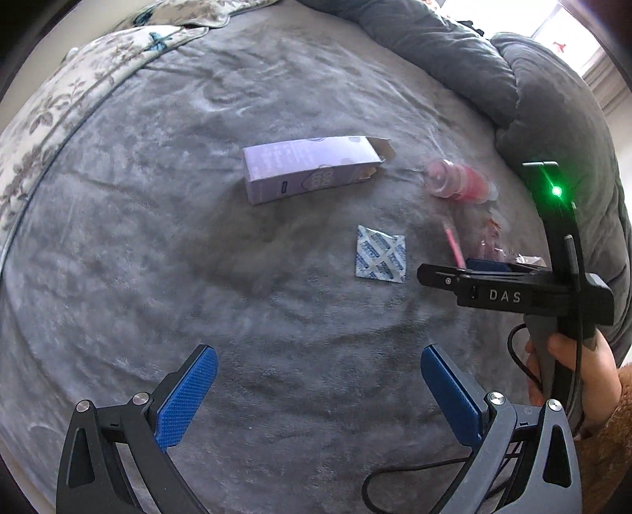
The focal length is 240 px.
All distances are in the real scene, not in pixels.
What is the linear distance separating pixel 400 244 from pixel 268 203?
4.70 inches

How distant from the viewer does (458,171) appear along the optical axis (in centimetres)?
20.9

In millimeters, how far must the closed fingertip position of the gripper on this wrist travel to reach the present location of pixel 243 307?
63

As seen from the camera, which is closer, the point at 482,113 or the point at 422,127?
the point at 422,127

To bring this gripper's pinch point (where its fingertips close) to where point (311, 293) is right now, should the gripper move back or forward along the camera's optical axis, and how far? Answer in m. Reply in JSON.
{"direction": "forward", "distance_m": 0.048}

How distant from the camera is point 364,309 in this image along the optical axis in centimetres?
18.4

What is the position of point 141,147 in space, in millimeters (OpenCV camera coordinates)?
(-186, -133, 182)

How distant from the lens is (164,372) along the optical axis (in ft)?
0.454

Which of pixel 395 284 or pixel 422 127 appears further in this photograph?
pixel 422 127

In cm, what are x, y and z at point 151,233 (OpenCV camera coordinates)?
(-13.5, -3.3, 16.3)

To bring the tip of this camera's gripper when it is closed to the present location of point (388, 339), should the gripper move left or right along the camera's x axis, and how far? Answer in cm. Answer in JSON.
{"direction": "right", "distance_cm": 5.6}

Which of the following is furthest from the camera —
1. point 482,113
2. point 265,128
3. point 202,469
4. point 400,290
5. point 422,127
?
point 482,113

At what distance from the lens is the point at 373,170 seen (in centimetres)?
20.6

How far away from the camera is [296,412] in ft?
0.497

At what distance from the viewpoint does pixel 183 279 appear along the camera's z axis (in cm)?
16.0

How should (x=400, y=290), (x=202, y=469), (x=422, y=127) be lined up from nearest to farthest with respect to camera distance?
(x=202, y=469), (x=400, y=290), (x=422, y=127)

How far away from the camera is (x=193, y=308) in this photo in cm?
15.7

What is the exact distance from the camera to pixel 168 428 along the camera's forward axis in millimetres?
58

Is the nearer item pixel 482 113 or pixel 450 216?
pixel 450 216

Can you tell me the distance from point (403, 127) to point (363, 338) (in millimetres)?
267

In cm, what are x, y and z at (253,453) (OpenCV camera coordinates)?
(-4.5, 12.9, 13.5)

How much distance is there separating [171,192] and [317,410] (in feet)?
0.695

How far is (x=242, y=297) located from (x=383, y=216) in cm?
14.0

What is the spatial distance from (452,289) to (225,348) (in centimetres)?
16.7

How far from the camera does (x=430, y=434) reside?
0.165 meters

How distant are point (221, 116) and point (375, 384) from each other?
299 mm

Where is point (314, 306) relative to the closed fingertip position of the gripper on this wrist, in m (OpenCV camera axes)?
(-0.002, -0.011, 0.046)
